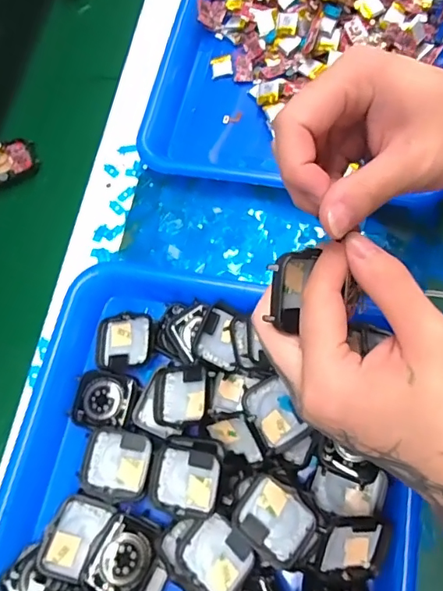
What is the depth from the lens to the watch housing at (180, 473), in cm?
29.6
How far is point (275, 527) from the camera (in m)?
0.273
